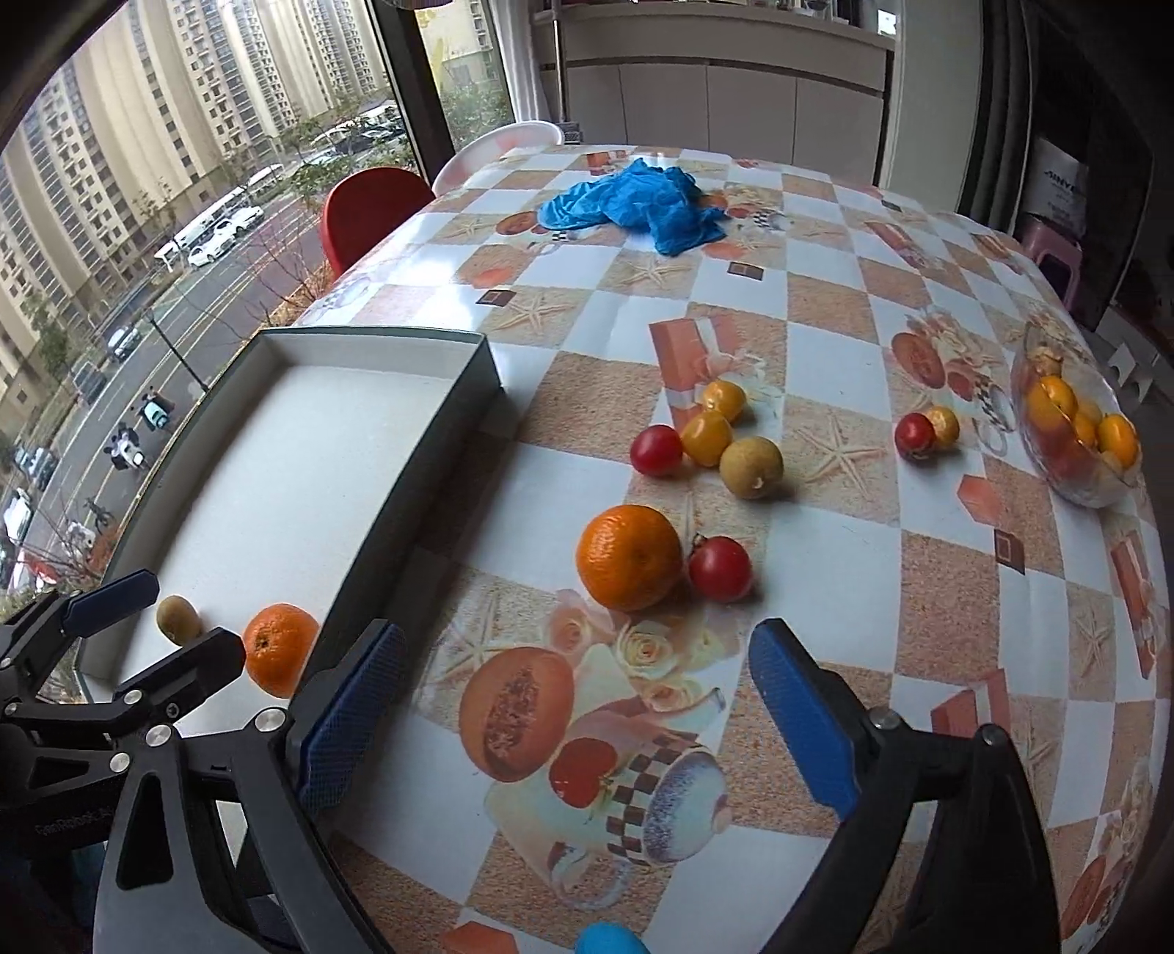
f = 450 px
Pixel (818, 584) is 0 centimetres above the table.
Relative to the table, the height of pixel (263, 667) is 4 centimetres.
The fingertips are 4 centimetres off the table.
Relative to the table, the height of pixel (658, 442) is 2 centimetres.
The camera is 17 centimetres above the table.
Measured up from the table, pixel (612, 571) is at 3 centimetres.
